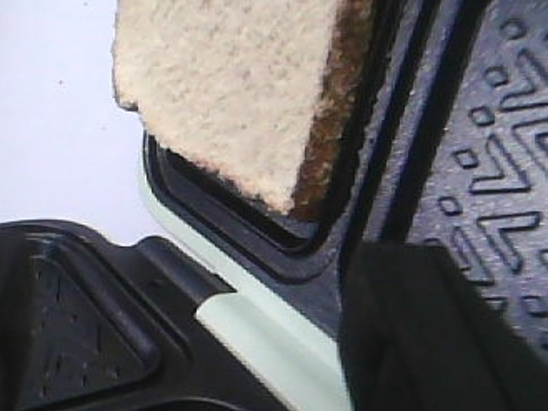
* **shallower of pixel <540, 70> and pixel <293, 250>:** pixel <540, 70>
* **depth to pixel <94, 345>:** 28 cm
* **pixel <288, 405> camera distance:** 26 cm
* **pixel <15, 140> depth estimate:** 60 cm
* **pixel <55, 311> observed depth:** 30 cm
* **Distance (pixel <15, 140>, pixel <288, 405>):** 41 cm
